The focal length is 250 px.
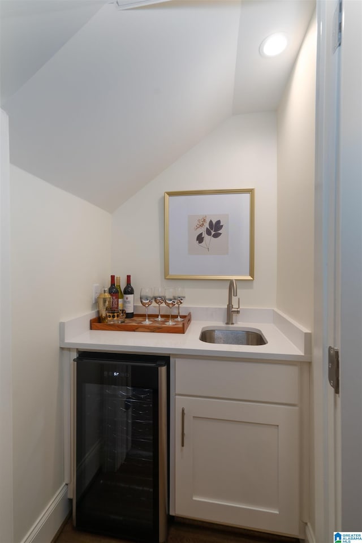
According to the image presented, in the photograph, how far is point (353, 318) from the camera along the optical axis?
58 centimetres

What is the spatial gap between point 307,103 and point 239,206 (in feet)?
2.45

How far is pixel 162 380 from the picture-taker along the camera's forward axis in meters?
1.21

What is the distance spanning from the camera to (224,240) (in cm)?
186

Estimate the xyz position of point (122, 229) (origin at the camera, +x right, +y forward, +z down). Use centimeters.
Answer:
(-47, 199, -33)

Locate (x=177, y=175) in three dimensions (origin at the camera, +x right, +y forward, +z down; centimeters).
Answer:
(-3, 192, -74)

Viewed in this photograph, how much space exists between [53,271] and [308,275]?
1.25 m

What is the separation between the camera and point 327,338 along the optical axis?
2.13 feet

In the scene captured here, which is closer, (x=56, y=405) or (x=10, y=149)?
(x=10, y=149)

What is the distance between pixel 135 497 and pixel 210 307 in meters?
1.14

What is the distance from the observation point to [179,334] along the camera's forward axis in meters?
1.51

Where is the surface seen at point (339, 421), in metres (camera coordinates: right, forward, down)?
(0.38, 0.59, 0.36)

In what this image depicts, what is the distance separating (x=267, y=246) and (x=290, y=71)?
3.43 feet

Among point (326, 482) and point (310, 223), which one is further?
point (310, 223)

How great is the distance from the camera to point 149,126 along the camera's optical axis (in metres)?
1.42

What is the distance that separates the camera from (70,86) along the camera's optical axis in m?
0.95

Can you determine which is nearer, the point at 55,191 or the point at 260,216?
the point at 55,191

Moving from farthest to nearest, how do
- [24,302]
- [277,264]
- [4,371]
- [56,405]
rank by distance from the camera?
[277,264] → [56,405] → [24,302] → [4,371]

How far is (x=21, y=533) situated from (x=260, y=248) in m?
1.94

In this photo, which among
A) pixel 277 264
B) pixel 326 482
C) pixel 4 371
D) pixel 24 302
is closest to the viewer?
pixel 326 482

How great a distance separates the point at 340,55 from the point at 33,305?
1352 mm

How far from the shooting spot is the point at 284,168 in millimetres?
1609

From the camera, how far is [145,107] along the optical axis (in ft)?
4.21
